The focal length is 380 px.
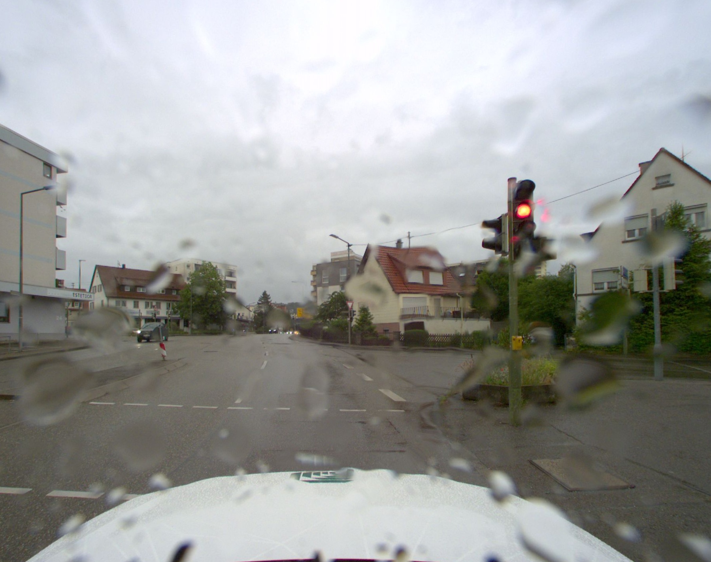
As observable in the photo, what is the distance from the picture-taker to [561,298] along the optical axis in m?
29.7

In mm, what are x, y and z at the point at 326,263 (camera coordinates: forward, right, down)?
(65223, -5231, -2747)

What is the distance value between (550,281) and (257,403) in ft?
92.9

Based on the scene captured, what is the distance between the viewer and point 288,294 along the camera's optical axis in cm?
6148

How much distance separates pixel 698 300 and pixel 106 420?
24.4 meters

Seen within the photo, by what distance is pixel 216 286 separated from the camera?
232ft

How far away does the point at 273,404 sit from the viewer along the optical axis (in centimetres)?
718

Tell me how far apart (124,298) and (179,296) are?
9.94m

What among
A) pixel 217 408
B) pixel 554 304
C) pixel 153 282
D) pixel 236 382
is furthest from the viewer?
pixel 153 282

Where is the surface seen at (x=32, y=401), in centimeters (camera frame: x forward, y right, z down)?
(654, -621, 225)

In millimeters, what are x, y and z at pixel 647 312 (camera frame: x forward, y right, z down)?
(21367, 14825, 1715)

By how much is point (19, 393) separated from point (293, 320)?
54.9 metres

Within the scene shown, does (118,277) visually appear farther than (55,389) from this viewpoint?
Yes

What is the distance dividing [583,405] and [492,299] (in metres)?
35.8

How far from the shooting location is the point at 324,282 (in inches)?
2559

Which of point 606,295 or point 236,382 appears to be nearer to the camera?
point 236,382

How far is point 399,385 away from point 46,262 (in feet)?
106

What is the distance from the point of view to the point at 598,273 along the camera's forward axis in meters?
24.9

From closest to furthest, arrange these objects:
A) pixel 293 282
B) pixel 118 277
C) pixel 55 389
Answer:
pixel 55 389 → pixel 293 282 → pixel 118 277

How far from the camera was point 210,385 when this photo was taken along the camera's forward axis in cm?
914

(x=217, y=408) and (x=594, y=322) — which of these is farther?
(x=594, y=322)

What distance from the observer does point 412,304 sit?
3380 centimetres

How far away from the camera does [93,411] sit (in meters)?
6.16
